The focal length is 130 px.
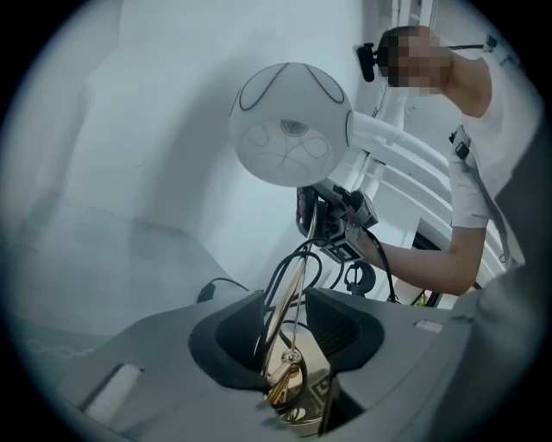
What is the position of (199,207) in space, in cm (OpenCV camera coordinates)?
(-24.4, -4.6, 37.3)

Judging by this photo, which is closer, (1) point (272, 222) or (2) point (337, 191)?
(2) point (337, 191)

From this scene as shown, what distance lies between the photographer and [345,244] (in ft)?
0.684

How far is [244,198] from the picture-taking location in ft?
1.773

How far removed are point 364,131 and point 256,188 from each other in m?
1.105

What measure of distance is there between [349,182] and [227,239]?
1075 mm

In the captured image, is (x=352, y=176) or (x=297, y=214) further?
(x=352, y=176)

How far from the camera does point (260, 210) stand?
0.686 metres

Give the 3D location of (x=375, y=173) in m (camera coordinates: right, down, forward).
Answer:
(0.927, -0.462, 1.013)

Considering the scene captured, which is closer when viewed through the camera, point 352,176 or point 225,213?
point 225,213

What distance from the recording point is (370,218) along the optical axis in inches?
9.52

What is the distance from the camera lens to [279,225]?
1041 mm

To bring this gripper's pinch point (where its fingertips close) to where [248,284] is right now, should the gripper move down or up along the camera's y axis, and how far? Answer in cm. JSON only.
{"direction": "down", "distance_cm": 52.1}

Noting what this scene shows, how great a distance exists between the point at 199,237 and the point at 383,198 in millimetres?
1600

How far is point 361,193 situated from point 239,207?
45.1 cm

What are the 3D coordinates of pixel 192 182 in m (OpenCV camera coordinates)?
(-0.231, -0.108, 0.312)

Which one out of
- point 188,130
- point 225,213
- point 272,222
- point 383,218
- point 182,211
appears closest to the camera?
point 188,130

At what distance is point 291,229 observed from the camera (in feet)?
4.093

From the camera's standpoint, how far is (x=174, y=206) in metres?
0.299

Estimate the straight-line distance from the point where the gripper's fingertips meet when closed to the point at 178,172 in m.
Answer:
0.342

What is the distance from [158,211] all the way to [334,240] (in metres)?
0.410

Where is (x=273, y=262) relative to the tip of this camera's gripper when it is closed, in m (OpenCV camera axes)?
(-0.041, 0.354, 1.150)

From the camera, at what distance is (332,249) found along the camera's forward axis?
231mm

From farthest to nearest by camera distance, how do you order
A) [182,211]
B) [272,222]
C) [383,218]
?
[383,218] > [272,222] > [182,211]

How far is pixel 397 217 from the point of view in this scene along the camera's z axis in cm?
106.2

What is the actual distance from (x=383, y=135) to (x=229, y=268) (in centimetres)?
152.7

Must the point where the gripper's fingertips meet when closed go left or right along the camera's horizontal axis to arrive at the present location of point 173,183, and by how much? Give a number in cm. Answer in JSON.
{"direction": "left", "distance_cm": 26.4}
